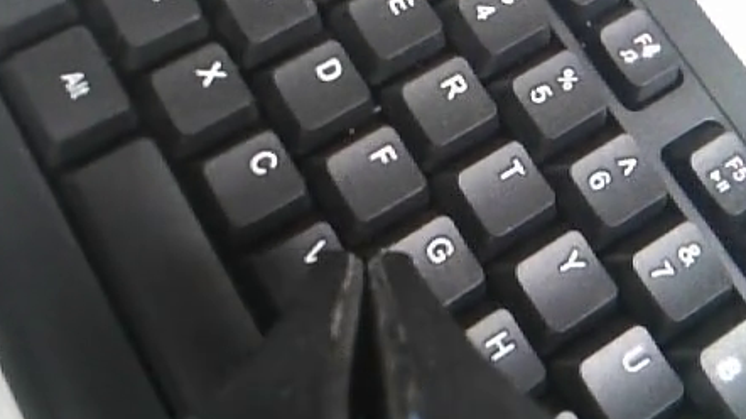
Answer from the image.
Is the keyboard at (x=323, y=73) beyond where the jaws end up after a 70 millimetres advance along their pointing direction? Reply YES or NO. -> NO
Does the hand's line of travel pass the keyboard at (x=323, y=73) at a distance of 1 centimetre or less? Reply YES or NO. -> NO
